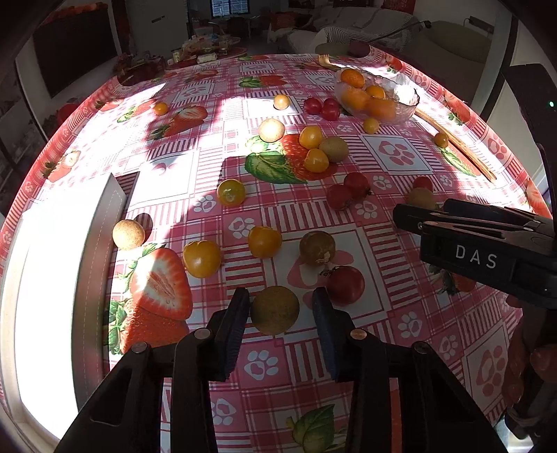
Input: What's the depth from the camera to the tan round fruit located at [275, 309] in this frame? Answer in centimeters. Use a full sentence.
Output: From the lens, the tan round fruit located at [275, 309] is about 10.6 centimeters away.
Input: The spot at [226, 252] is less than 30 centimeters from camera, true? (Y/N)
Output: Y.
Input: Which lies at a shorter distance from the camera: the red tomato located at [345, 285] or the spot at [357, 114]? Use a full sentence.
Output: In this photo, of the red tomato located at [345, 285] and the spot at [357, 114], the one closer to the camera is the red tomato located at [345, 285].
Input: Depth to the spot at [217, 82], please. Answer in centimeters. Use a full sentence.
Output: In camera coordinates, the spot at [217, 82] has a depth of 32.1 centimeters.
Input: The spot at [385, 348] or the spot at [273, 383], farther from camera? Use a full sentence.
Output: Of the spot at [385, 348] and the spot at [273, 383], the one sitting further away is the spot at [273, 383].
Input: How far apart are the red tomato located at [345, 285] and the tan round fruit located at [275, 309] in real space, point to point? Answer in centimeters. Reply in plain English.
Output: Straight-line distance, the red tomato located at [345, 285] to the tan round fruit located at [275, 309]: 4.1 centimeters.
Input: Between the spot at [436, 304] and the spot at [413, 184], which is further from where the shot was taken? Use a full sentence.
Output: Of the pair the spot at [413, 184] and the spot at [436, 304], the one farther out is the spot at [413, 184].
